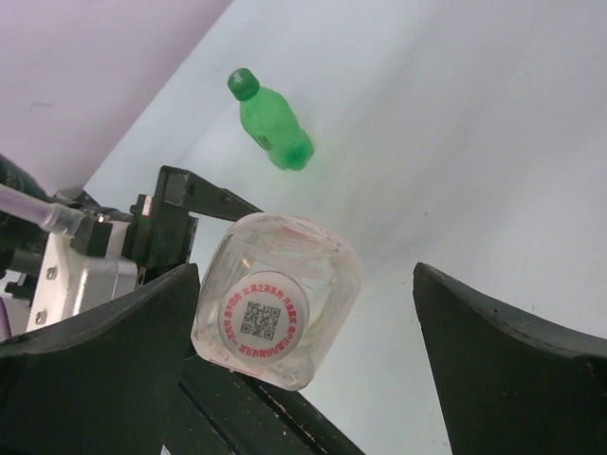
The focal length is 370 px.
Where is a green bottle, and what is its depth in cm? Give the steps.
Pixel: (273, 128)
Endpoints: (249, 136), (288, 102)
Span in pixels = √((288 - 249)² + (136 - 102)²) = 52 px
Actual span ≈ 6.1 cm
Distance = focal length × actual span / span in pixels = 370 × 6.1 / 52 = 43.4 cm
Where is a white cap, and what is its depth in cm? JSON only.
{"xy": [264, 318], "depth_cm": 13.3}
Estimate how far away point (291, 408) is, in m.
0.405
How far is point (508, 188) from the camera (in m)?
0.405
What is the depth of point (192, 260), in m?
0.534
